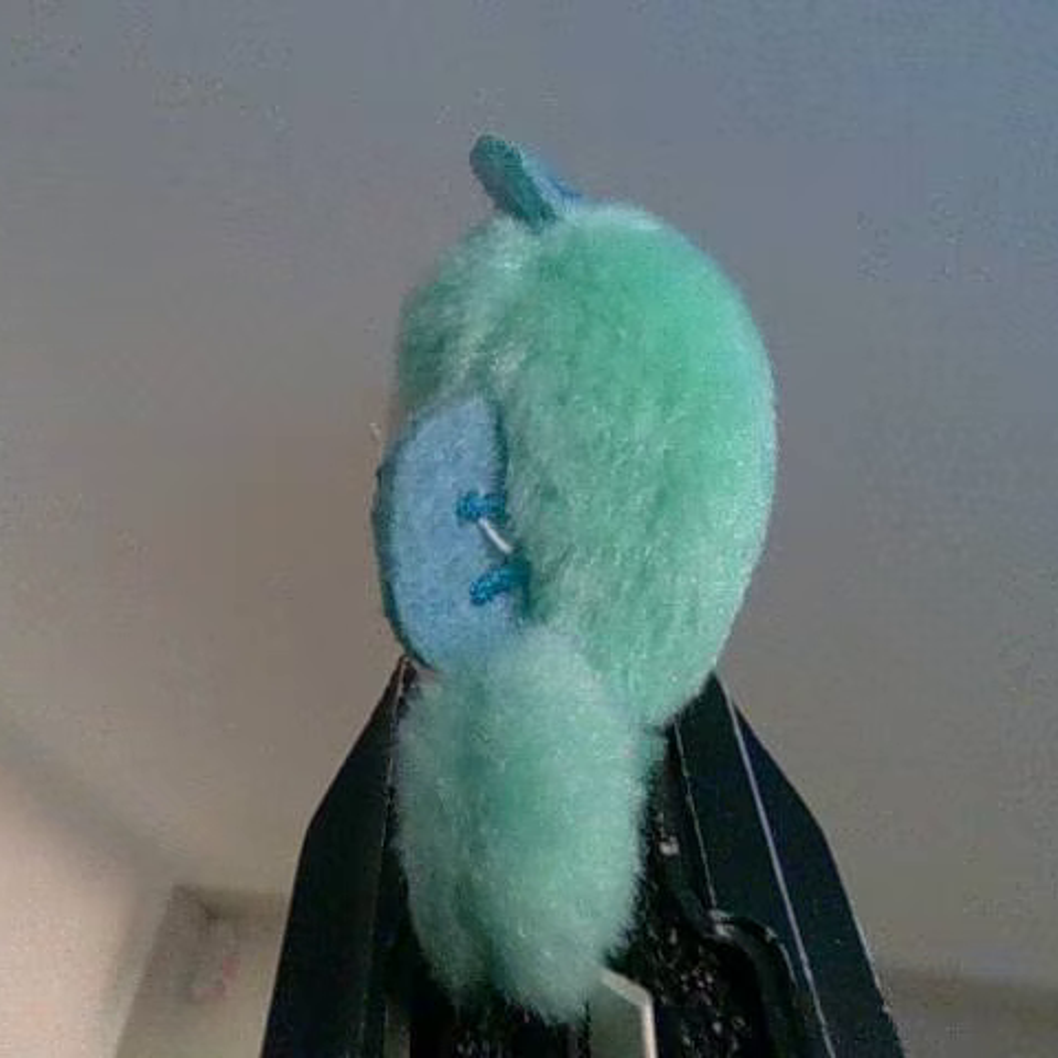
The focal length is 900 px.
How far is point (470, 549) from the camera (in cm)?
7.0
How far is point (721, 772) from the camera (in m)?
0.076
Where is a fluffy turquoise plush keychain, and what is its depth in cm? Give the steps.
Location: (574, 494)
Opposite edges: (498, 991), (617, 207)
Apparent span = √((617 - 498)² + (991 - 207)²) = 793 px
Real span ≈ 6.6 cm
Distance = focal length · real span / apparent span = 900 · 6.6 / 793 = 7.5 cm
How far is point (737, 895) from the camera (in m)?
0.067
